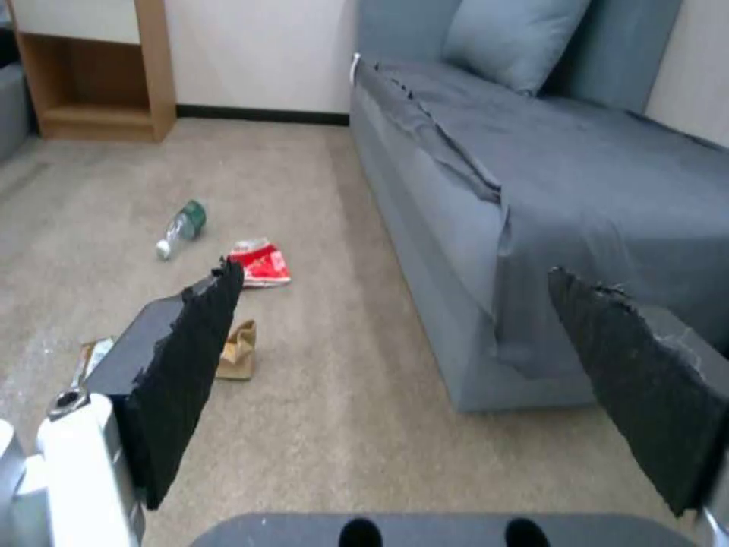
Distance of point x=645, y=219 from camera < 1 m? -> yes
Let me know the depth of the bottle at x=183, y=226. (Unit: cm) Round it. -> 94 cm
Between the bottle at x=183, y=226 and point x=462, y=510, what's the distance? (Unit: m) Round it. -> 0.81 m
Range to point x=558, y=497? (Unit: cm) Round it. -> 57 cm
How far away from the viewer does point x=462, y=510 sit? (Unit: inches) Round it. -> 21 in
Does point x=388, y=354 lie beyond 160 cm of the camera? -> no
